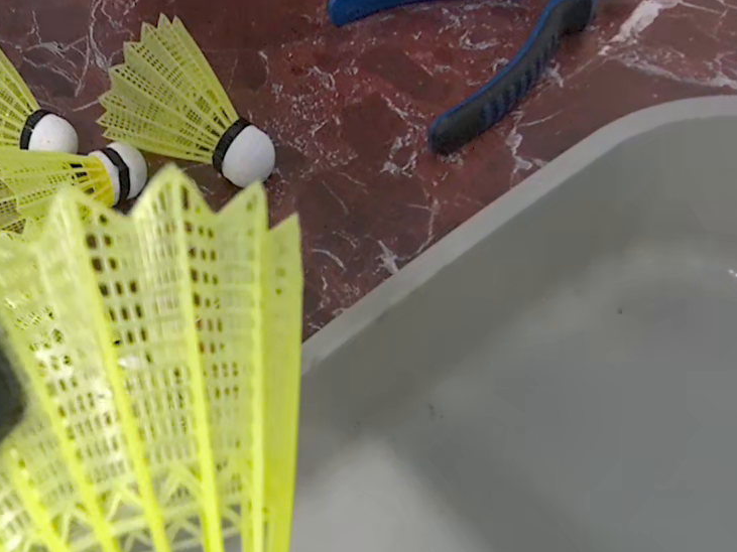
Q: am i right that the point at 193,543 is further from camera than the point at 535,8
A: No
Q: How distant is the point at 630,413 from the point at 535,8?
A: 0.215 m
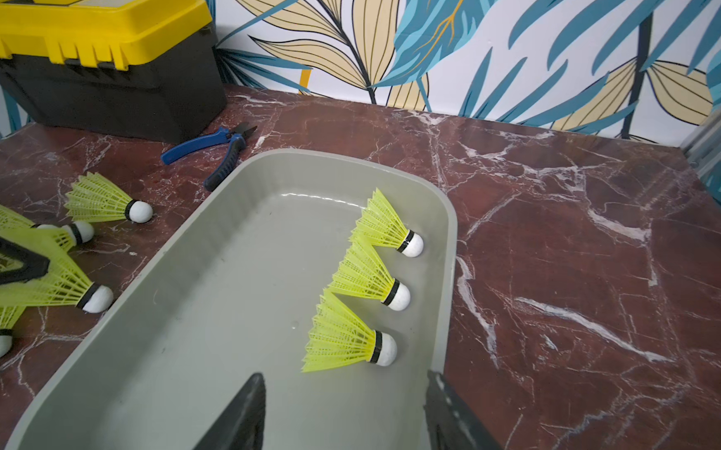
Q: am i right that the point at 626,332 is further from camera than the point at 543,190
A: No
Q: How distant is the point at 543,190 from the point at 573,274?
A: 0.126 m
